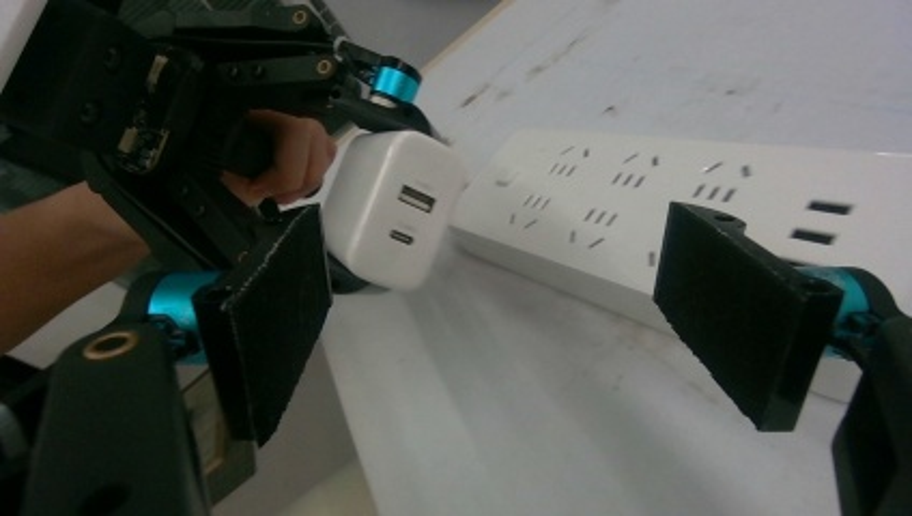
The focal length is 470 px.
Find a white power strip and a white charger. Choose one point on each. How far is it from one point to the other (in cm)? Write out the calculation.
White power strip: at (562, 209), depth ~ 24.2 cm
White charger: at (403, 177), depth ~ 14.1 cm
Offset across the image ~ 7.1 cm
Depth offset = 24.2 - 14.1 = 10.1 cm
Distance = sqrt(offset across the image**2 + depth offset**2) = sqrt(7.1**2 + 10.1**2) = 12.3 cm
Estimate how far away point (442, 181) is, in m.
0.146
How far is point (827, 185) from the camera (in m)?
0.173
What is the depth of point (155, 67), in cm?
16.7
